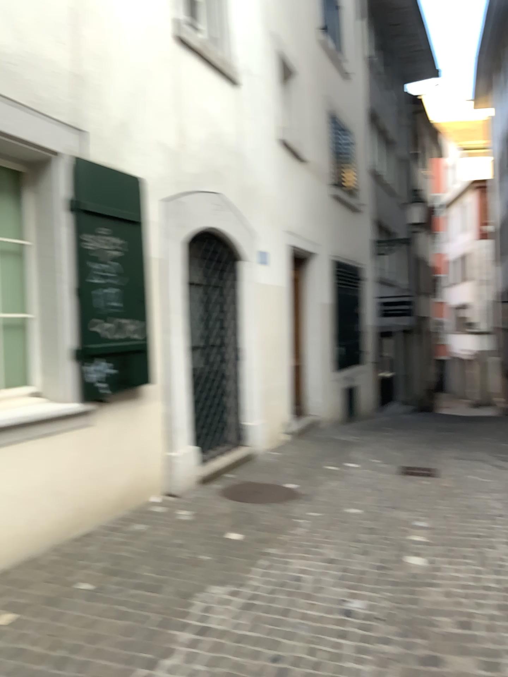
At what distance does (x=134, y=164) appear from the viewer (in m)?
4.50

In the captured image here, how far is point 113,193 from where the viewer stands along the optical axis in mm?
4172

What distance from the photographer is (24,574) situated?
3.23 meters

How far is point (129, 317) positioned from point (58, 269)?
0.74 meters

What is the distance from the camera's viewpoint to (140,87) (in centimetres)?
458

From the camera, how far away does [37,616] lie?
8.94 ft

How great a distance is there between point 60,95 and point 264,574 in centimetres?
329

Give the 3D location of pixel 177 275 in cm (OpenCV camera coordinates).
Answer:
(-67, -50, 500)

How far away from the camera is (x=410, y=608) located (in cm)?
278

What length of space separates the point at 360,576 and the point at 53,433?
2.10 m

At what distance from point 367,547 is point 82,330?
239 centimetres

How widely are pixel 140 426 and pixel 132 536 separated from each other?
1.03 metres

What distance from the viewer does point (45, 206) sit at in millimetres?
3830

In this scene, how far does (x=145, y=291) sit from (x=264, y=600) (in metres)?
2.74

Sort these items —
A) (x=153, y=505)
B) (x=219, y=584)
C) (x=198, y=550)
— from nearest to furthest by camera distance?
(x=219, y=584)
(x=198, y=550)
(x=153, y=505)

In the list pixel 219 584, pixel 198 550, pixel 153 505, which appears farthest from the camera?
pixel 153 505

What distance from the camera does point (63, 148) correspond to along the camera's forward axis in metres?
3.83

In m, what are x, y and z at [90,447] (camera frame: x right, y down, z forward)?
(-1.16, 0.82, 4.02)

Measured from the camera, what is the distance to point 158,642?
2494mm

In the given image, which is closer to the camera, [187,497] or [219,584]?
[219,584]

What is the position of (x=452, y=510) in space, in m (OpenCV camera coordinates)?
(1.52, 1.37, 4.32)
